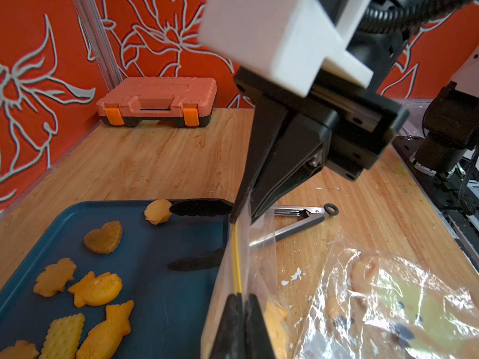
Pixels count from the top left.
<question>Forward distance along the tool axis, fingertips to the dark blue tray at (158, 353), in centimeters?</question>
<answer>6.2 centimetres.</answer>
<question>Estimate how far the dark blue tray sits to the left or right of the gripper tips. In centimeters, please.</question>
<answer>8.9 centimetres left.</answer>
<question>In the gripper's frame of reference, is the dark blue tray up or down from the jaws' axis, and how much, in centimeters?</question>
<answer>15.9 centimetres down.</answer>
